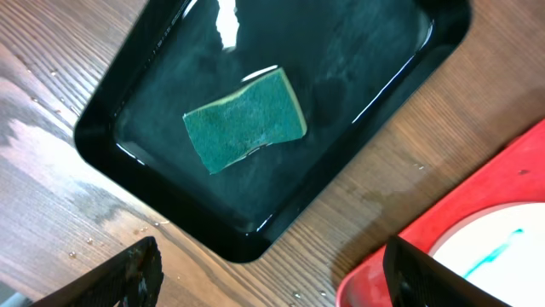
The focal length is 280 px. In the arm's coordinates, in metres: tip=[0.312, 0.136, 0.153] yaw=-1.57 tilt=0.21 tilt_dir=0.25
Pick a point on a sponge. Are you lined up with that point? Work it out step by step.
Sponge: pixel (254, 118)
Going straight down, the gripper lands at: (282, 147)
Offset right in the image ≈ -0.022 m
Offset up in the image ≈ 0.029 m
Image right, in the arm's axes = (cos(yaw), sin(yaw)) = (cos(-1.57), sin(-1.57)) = (0.001, -1.000)
Image up, in the arm's axes = (-sin(yaw), cos(yaw)) = (1.000, 0.001)
Move = offset right · image right + offset up · image up = -0.022 · (0.001, -1.000) + 0.029 · (1.000, 0.001) = (0.029, 0.022) m
New position = tip + move = (0.312, 0.136) + (0.029, 0.022) = (0.341, 0.158) m
Length of the move = √(0.029² + 0.022²) = 0.036 m
Lined up (within 0.02 m)? 0.036 ≥ 0.02, so no
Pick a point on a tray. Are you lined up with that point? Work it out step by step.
Tray: pixel (358, 49)
Going straight down, the gripper lands at: (282, 147)
Offset right in the image ≈ 0.062 m
Offset up in the image ≈ 0.084 m
Image right, in the arm's axes = (cos(yaw), sin(yaw)) = (cos(-1.57), sin(-1.57)) = (0.001, -1.000)
Image up, in the arm's axes = (-sin(yaw), cos(yaw)) = (1.000, 0.001)
Move = offset right · image right + offset up · image up = 0.062 · (0.001, -1.000) + 0.084 · (1.000, 0.001) = (0.084, -0.062) m
New position = tip + move = (0.312, 0.136) + (0.084, -0.062) = (0.396, 0.074) m
Length of the move = √(0.084² + (-0.062)²) = 0.104 m
Lined up (within 0.02 m)? 0.104 ≥ 0.02, so no
